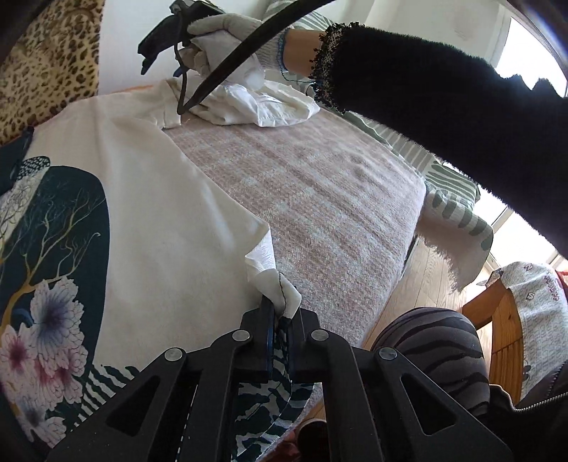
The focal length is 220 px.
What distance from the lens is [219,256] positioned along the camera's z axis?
0.136 metres

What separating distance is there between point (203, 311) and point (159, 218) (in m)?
0.075

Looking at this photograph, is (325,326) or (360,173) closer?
(325,326)

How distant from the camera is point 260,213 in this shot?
0.175 meters

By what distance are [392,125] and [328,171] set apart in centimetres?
11.6

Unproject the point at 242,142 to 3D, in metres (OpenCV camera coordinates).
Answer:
(-0.045, -0.113, 0.247)

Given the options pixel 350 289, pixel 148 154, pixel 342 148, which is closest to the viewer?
pixel 350 289

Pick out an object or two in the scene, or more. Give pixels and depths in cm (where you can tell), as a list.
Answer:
- wooden chair (504, 337)
- green-striped cloth (457, 210): 39.5 cm
- pink plaid blanket (319, 199): 21.5 cm
- white T-shirt (141, 220): 13.1 cm

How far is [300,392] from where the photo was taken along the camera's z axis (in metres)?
0.093

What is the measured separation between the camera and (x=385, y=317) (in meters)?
0.604

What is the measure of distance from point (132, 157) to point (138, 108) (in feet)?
0.587

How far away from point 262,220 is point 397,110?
147mm

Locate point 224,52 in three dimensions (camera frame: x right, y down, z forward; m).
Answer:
(-0.060, -0.200, 0.170)

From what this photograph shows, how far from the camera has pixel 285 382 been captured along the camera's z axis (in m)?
0.095

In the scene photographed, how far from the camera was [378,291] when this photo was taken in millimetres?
160

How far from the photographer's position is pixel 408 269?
779 mm

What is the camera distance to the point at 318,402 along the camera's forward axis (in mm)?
94

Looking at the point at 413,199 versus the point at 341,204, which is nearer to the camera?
the point at 341,204
